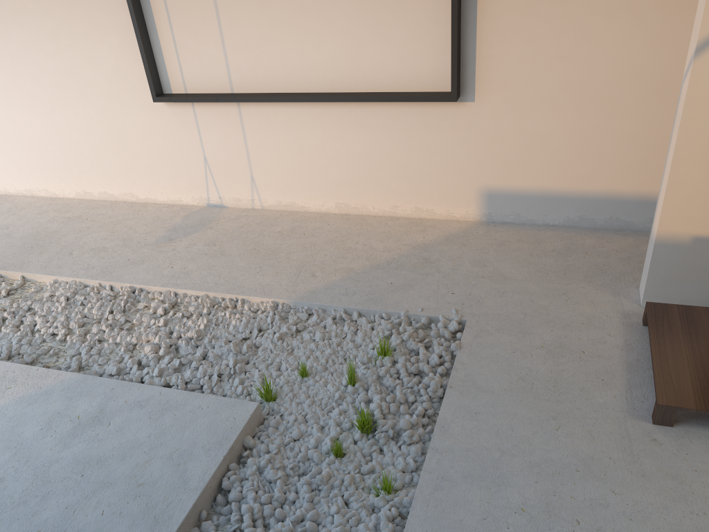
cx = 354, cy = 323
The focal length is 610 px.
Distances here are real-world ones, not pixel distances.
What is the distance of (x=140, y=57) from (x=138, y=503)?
2.99 metres

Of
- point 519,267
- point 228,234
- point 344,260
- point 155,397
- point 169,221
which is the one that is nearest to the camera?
point 155,397

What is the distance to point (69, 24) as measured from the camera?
391cm

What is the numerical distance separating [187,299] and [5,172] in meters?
2.55

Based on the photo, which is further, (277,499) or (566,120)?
(566,120)

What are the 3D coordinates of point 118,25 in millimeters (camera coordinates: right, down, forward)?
(-1475, -1861, 3813)

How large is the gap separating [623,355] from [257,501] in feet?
5.40

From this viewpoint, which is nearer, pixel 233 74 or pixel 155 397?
pixel 155 397

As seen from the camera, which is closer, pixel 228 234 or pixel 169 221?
pixel 228 234

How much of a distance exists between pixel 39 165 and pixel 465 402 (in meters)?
3.90

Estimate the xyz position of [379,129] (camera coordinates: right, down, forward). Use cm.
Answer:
(15, -117, 367)

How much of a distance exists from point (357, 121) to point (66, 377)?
7.15ft

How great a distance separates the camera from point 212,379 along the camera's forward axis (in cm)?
273

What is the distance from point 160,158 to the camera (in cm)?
428

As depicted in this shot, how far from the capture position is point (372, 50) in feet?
11.2

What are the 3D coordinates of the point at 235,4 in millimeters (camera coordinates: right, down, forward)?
(-683, -1826, 3497)

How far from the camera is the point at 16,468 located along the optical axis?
2.29m

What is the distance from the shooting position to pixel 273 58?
11.8 feet

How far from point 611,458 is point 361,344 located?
120cm

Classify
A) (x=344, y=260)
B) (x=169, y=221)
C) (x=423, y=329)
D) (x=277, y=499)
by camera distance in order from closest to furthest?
(x=277, y=499) → (x=423, y=329) → (x=344, y=260) → (x=169, y=221)

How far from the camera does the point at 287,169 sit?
13.2 feet

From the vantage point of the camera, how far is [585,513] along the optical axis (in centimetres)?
198

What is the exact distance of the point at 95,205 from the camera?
4585 millimetres
